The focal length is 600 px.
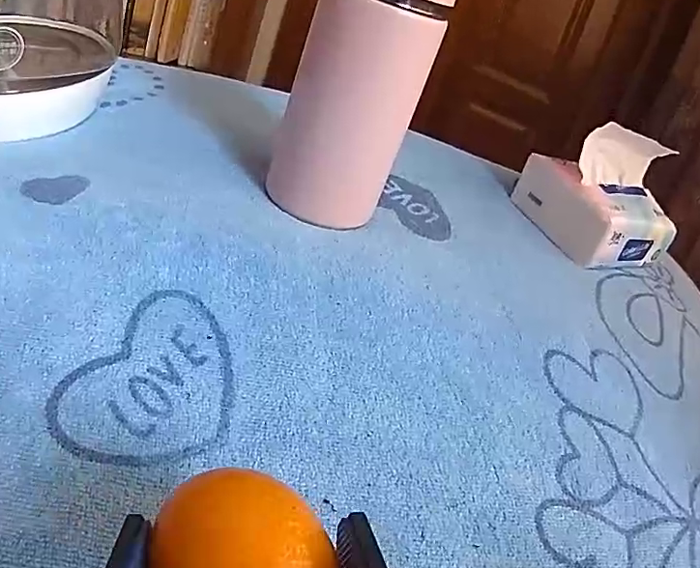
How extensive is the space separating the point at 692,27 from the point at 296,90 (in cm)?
106.4

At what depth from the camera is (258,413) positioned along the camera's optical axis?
192 millimetres

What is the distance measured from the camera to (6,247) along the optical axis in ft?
0.678

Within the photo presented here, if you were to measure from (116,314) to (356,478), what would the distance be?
10.2 centimetres

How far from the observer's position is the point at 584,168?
1.369ft

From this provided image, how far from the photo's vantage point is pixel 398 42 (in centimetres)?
26.5

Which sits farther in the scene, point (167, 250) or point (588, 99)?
point (588, 99)

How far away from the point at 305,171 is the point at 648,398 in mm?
225

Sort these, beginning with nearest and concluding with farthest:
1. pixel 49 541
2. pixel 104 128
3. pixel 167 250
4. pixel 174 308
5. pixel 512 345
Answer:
pixel 49 541 → pixel 174 308 → pixel 167 250 → pixel 512 345 → pixel 104 128

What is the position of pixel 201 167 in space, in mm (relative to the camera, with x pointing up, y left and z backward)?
(66, 80, -319)

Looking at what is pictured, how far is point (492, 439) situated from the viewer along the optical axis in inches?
8.95

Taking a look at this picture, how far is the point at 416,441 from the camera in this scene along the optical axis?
0.210 m

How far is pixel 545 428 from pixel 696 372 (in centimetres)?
19.2

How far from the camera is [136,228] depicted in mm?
247

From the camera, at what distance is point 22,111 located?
0.272m

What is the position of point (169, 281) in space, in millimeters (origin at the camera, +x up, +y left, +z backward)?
(2, 70, -227)

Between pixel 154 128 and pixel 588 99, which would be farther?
pixel 588 99

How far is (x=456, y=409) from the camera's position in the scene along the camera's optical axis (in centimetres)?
23.4

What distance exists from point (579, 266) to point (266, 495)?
0.364 meters

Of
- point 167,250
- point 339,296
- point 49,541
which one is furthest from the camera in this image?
point 339,296

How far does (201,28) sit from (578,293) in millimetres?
923

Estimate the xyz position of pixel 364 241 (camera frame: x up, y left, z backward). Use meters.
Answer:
(0.023, -0.008, -0.315)

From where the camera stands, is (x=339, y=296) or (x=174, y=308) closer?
(x=174, y=308)
